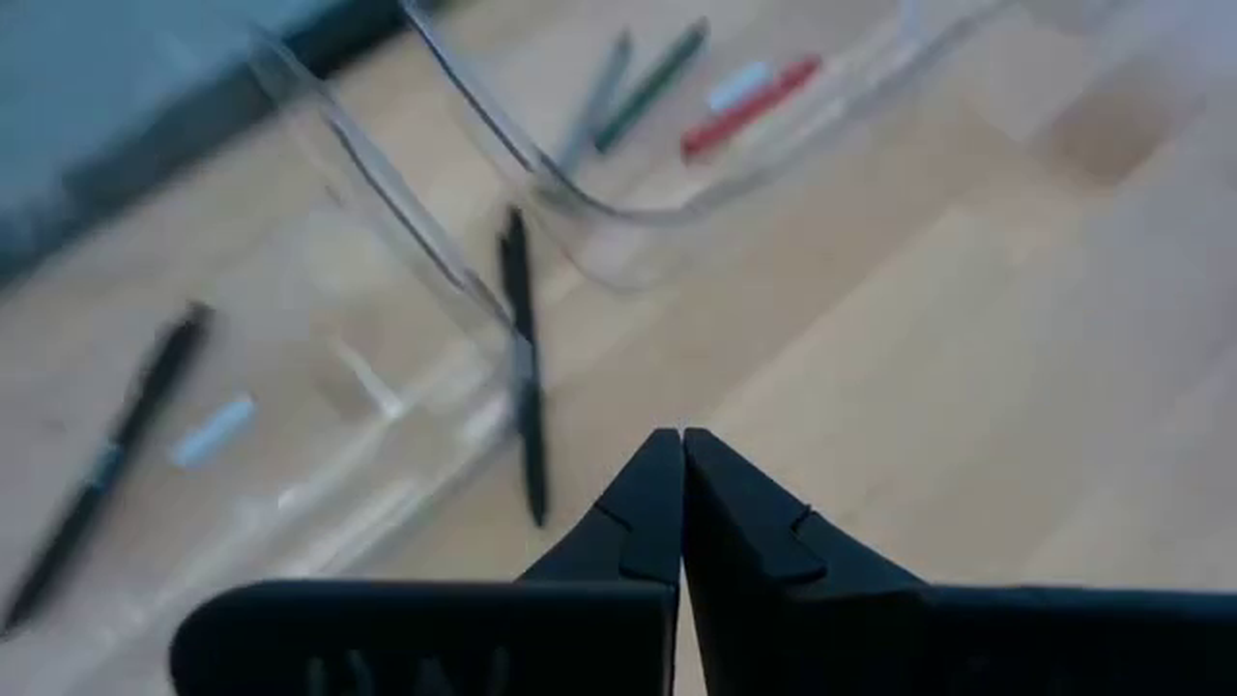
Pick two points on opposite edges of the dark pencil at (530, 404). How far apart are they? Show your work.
Actual size ≈ 14.5 cm
Edges: (509, 209), (544, 521)
Size in pixels = √((544 − 509)² + (521 − 209)²) = 314 px
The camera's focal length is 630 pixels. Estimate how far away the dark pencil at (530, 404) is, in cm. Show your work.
Depth = focal length × actual size / size in pixels = 630 × 14.5 / 314 = 29.1 cm
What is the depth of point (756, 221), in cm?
30.6
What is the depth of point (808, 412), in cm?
28.7
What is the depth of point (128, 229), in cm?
28.5
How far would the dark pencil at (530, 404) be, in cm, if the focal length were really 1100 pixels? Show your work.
Depth = focal length × actual size / size in pixels = 1100 × 14.5 / 314 = 50.8 cm
